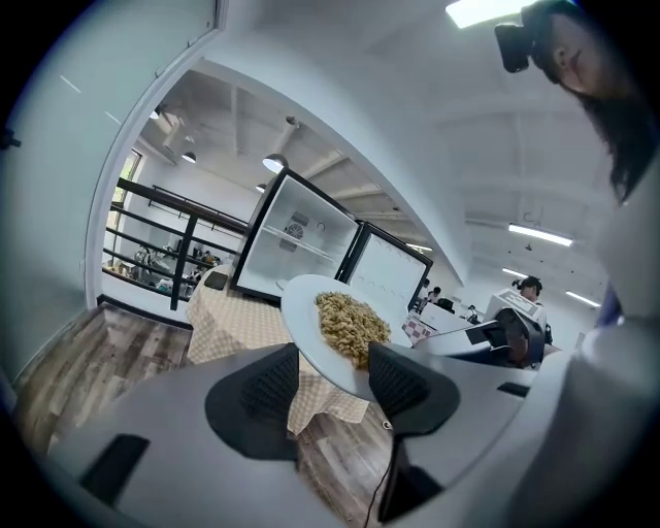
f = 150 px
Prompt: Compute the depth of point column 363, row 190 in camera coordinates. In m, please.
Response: 4.022

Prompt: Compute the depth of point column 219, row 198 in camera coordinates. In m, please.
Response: 4.894

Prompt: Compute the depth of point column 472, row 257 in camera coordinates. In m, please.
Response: 4.204

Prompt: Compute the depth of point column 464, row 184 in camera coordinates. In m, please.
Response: 2.425

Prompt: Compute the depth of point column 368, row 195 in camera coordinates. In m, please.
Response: 4.051

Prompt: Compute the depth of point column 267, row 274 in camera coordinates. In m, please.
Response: 0.748

